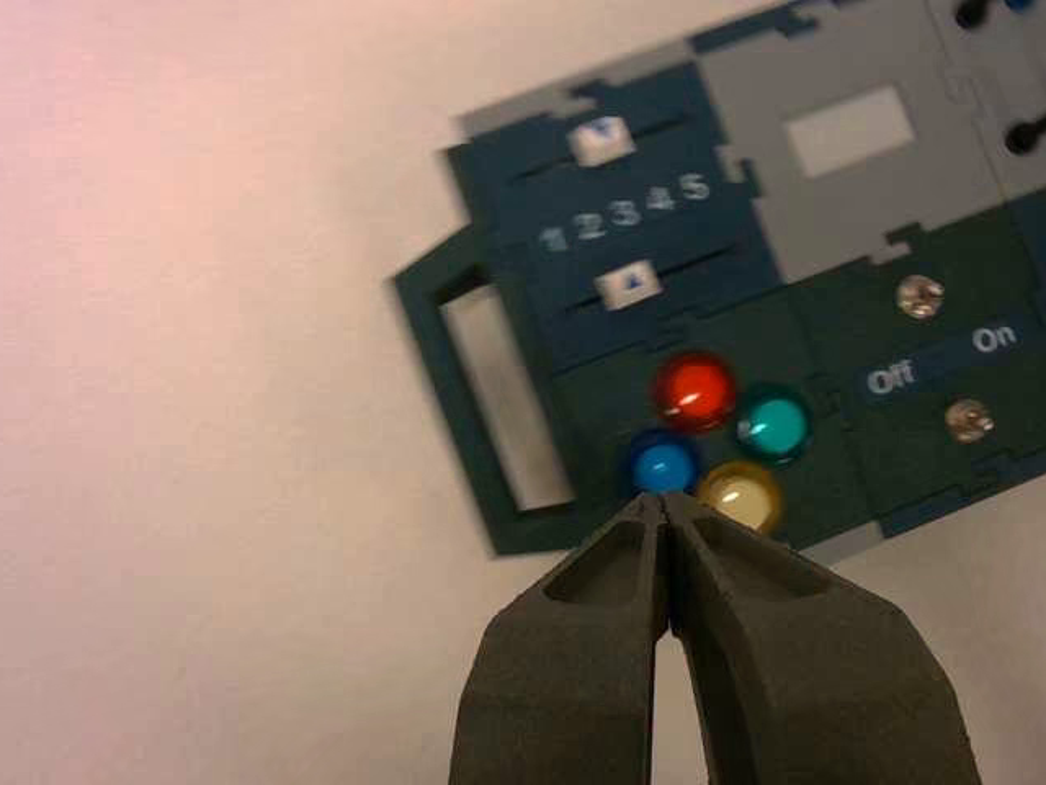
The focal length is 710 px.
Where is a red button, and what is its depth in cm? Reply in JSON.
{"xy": [693, 388], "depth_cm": 26.9}
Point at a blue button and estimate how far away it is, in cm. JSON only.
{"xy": [662, 466], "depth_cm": 26.8}
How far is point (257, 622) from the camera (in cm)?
35.1
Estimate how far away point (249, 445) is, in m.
0.354
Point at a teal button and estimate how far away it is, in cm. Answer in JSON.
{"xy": [770, 426], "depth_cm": 27.1}
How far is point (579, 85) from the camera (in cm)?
28.0
